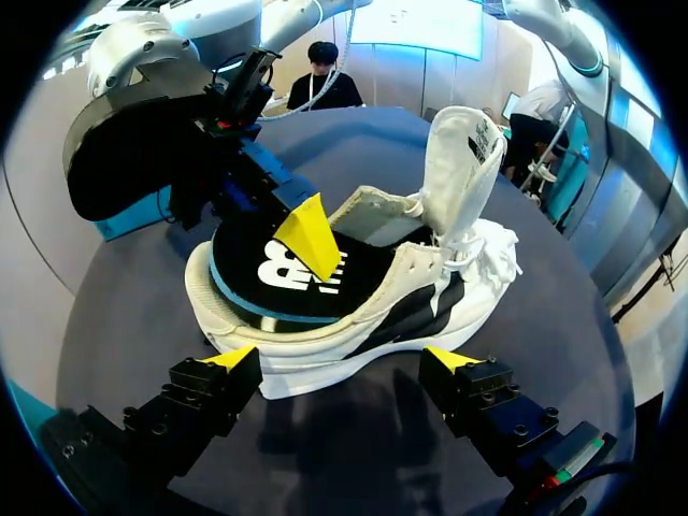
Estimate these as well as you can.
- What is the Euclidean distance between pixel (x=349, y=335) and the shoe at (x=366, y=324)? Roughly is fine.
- 1 cm
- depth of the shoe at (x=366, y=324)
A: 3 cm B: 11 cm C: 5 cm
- B
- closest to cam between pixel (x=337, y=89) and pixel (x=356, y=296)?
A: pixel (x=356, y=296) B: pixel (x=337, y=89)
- A
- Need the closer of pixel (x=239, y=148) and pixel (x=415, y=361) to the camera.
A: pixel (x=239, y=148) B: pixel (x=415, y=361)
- A
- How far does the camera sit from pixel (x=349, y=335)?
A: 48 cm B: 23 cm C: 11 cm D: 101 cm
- C
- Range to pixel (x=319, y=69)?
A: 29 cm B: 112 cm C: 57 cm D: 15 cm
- B
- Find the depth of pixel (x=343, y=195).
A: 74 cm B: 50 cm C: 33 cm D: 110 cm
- C
